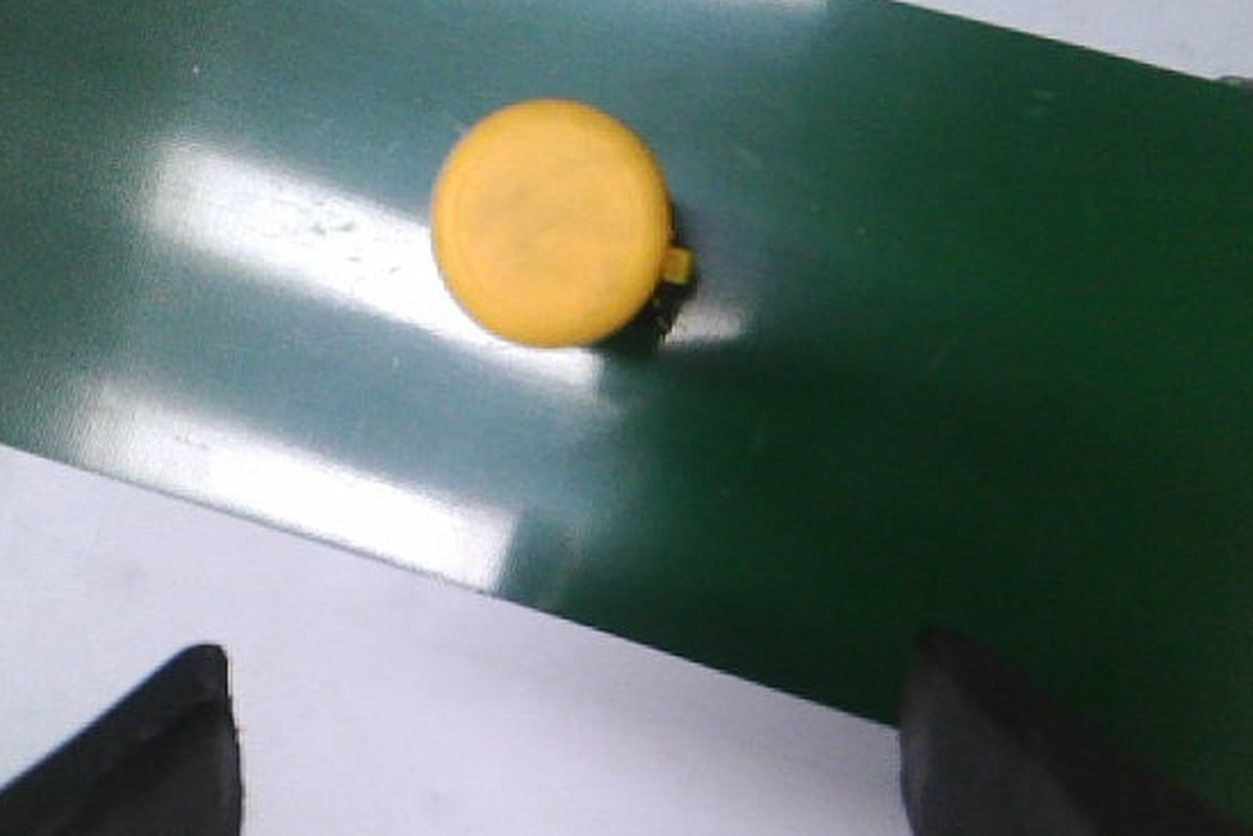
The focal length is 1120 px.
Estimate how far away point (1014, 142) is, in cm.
23.2
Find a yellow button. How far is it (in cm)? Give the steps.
Location: (552, 203)
Edge pixels: (512, 108), (591, 341)
Span in pixels = sqrt((591 - 512)^2 + (341 - 108)^2) = 246 px
Actual span ≈ 3.5 cm
Depth = focal length * actual span / span in pixels = 1120 * 3.5 / 246 = 15.9 cm
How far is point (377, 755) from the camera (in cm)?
32.8
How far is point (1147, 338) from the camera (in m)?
0.232
